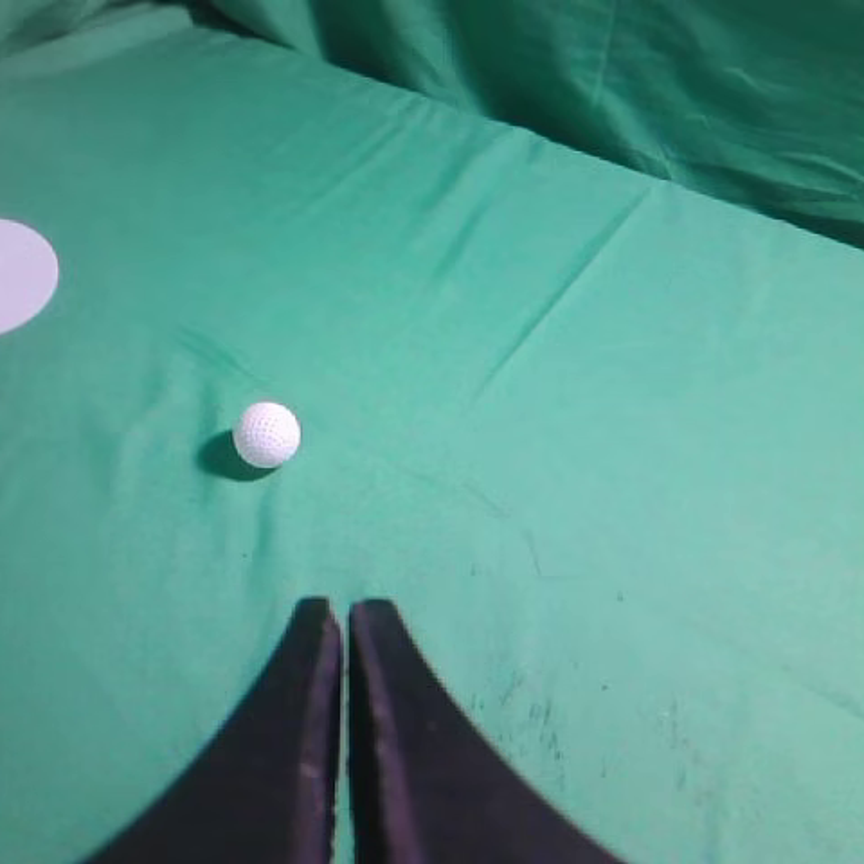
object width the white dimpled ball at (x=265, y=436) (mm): 36
